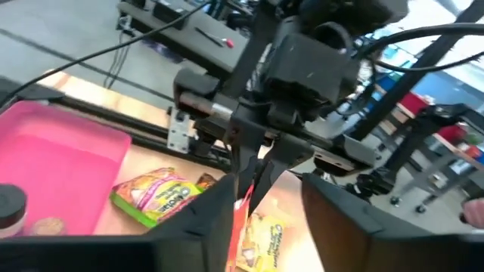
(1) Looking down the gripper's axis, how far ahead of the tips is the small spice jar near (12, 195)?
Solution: ~5.0 inches.
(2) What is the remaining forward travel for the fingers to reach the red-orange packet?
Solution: ~2.4 inches.
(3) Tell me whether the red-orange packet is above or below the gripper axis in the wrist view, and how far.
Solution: Down 2.2 inches.
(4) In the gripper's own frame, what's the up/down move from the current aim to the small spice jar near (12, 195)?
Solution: Down 3.6 inches.
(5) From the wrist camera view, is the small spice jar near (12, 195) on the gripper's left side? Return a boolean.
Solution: True
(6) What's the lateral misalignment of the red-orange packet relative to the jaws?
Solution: Left 0.4 inches.
